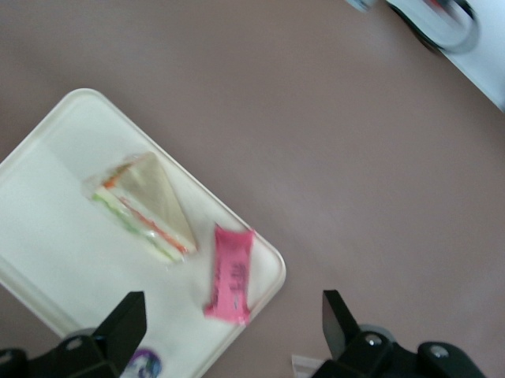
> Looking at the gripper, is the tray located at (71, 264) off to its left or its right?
left
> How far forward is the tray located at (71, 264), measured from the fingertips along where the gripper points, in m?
0.240
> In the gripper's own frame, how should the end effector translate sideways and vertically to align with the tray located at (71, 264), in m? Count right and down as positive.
(-0.239, 0.079)
